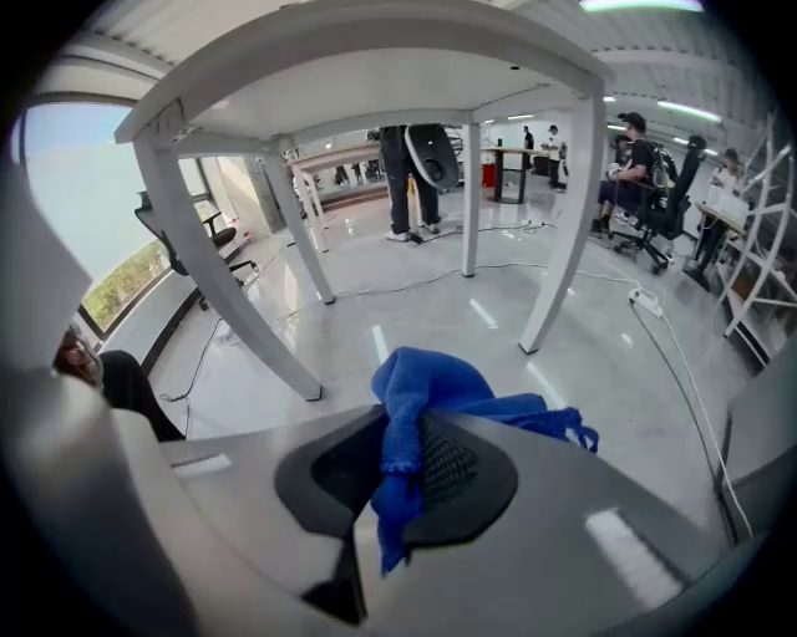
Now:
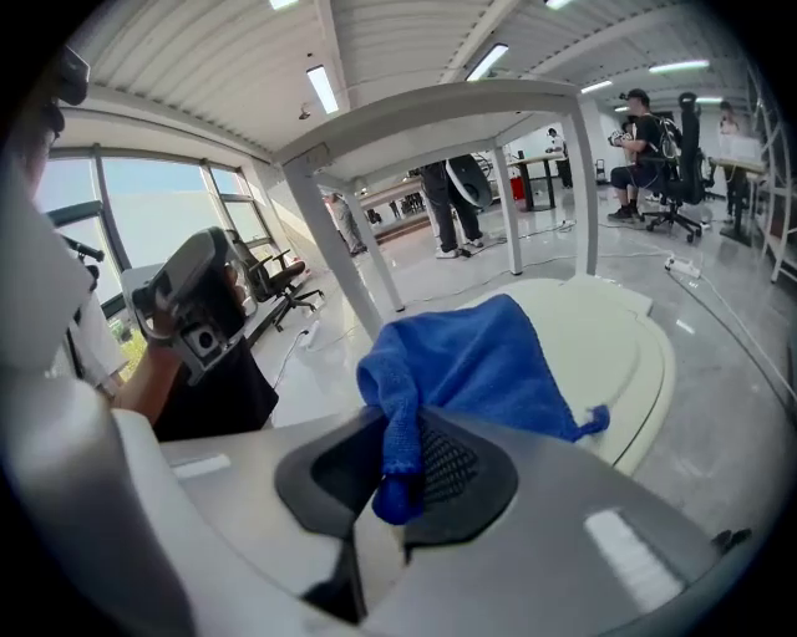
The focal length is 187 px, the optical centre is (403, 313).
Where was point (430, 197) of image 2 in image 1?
[386, 168]
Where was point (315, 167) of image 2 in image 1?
[168, 136]
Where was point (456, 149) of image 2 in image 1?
[421, 115]
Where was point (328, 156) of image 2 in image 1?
[182, 118]
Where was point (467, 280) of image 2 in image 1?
[413, 273]
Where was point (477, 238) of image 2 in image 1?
[434, 223]
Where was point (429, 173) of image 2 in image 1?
[387, 140]
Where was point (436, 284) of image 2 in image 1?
[377, 272]
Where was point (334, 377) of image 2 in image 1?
[247, 384]
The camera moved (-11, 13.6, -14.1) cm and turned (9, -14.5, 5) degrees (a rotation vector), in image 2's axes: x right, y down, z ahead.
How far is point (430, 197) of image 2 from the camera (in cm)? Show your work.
Same point in image 1: (386, 168)
Lens distortion: too large to triangulate
Estimated depth ≈ 133.7 cm
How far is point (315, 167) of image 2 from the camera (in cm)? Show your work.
Same point in image 1: (168, 136)
Lens distortion: too large to triangulate
Estimated depth ≈ 33.4 cm
